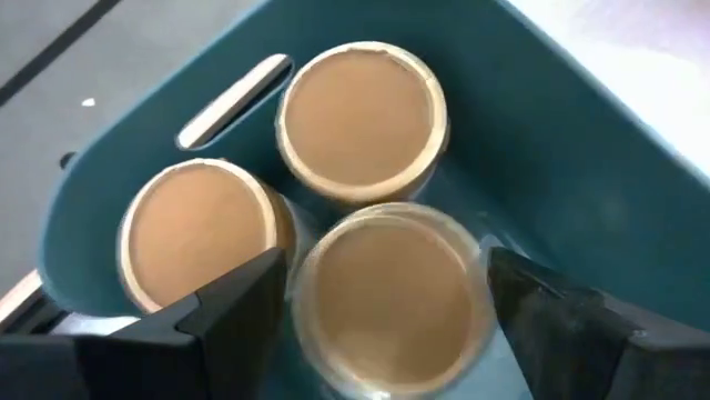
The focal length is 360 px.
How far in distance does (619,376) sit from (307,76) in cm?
11.7

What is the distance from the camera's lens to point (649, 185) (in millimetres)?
116

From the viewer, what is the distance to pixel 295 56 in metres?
0.156

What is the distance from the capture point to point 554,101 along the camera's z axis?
0.129 m

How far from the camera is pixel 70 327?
0.243 metres

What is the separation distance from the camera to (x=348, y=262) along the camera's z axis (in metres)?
0.111

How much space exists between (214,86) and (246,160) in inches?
1.96

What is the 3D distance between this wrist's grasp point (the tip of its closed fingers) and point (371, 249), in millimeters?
8

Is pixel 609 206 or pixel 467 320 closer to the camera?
pixel 467 320

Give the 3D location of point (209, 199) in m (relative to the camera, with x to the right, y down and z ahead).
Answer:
(-0.051, -0.001, 0.122)

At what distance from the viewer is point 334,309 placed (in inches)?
4.28

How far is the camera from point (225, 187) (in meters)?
0.122

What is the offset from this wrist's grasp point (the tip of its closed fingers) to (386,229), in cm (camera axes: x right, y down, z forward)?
(-0.1, -1.1, 0.1)

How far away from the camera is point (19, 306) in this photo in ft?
0.782

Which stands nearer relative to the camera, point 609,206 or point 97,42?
point 609,206

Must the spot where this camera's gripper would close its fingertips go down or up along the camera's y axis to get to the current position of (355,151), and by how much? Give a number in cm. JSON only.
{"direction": "up", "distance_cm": 3.6}

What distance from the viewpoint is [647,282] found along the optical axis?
0.148 metres

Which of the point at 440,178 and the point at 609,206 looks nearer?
the point at 609,206

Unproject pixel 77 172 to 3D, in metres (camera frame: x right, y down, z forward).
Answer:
(-0.100, -0.011, 0.127)

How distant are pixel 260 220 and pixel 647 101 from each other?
0.249m

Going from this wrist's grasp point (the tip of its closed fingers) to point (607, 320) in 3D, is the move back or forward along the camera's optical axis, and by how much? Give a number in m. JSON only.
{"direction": "back", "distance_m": 0.046}

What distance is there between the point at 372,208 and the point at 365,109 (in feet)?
0.115

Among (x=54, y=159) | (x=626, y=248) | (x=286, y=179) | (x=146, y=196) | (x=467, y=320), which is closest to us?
(x=467, y=320)

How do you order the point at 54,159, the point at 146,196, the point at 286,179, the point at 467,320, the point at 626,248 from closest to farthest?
the point at 467,320
the point at 146,196
the point at 626,248
the point at 286,179
the point at 54,159

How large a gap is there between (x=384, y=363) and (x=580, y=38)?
249 mm

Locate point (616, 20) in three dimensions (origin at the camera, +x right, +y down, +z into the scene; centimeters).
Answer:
(17.2, -12.1, 23.6)

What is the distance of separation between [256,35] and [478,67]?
92 mm
